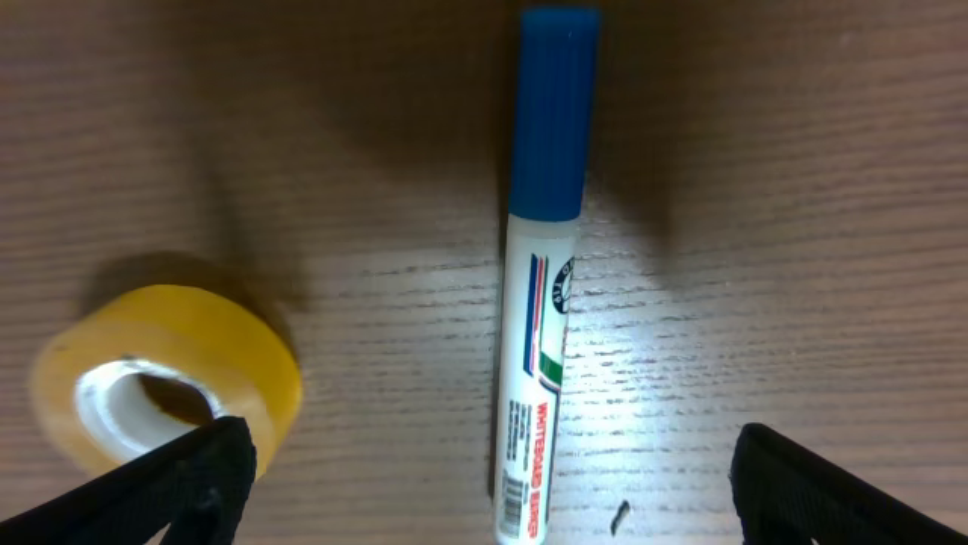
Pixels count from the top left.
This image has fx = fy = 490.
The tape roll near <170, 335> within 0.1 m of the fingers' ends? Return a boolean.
true
